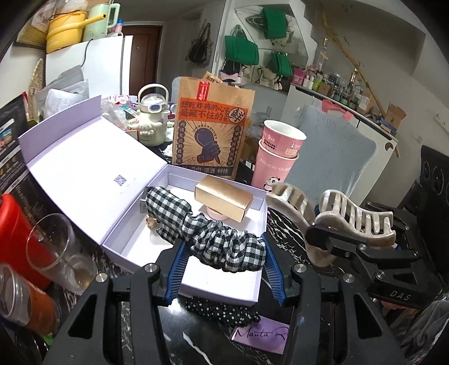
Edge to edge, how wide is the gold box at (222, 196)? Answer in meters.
The gold box at (222, 196) has a width of 0.056 m.
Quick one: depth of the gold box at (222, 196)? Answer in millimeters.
In this image, the depth of the gold box at (222, 196) is roughly 300 mm.
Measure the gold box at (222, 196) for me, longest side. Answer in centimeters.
The maximum extent of the gold box at (222, 196) is roughly 10.2 cm.
